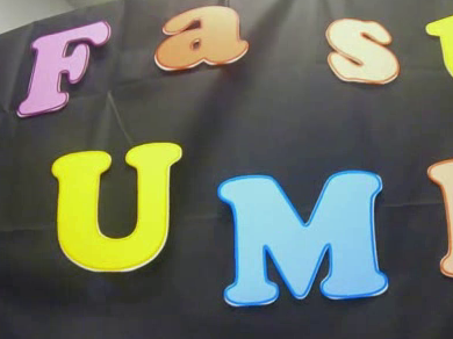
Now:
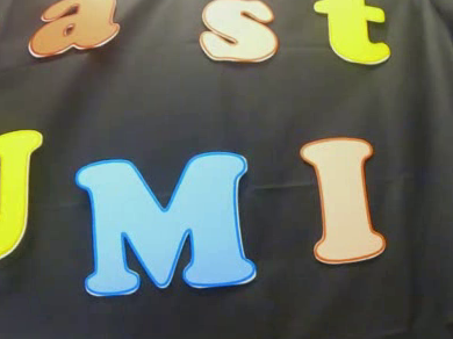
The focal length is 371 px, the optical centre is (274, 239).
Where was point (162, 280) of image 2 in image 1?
[300, 291]
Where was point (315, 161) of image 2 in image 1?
[441, 181]
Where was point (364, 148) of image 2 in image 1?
out of view
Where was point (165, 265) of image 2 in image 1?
[304, 277]
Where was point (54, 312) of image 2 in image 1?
[188, 321]
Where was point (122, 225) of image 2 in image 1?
[264, 238]
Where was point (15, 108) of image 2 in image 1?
[149, 120]
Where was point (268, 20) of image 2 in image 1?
[387, 42]
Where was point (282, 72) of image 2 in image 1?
[405, 94]
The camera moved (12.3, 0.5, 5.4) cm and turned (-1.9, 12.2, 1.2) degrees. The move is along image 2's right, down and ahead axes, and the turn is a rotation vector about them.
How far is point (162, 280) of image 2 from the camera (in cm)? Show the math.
Same point in image 1: (300, 291)
Lens distortion: too large to triangulate
Estimated depth ~ 72.5 cm
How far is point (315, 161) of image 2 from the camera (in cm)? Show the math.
Same point in image 1: (441, 181)
Lens distortion: too large to triangulate
Estimated depth ~ 79.1 cm
